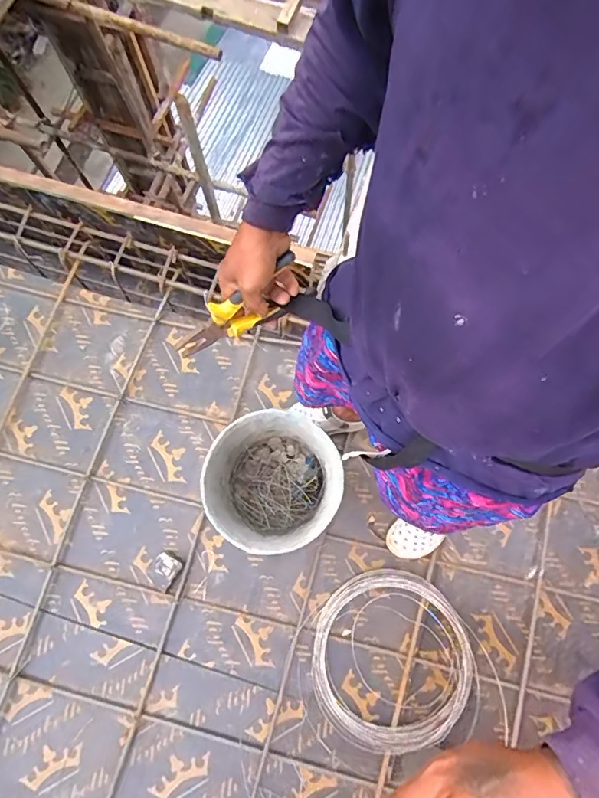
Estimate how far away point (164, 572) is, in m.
1.258
